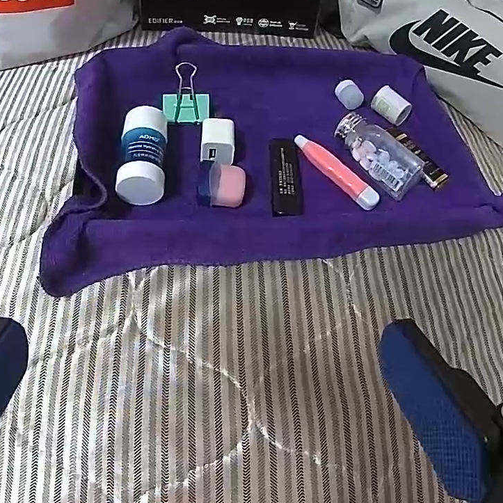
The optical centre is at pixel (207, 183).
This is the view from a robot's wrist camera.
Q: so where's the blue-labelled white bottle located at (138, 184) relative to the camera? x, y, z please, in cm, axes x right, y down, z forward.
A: (-4.7, -1.2, 30.2)
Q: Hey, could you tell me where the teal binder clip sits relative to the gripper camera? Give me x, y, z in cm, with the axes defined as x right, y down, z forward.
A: (-1.8, -8.4, 37.2)
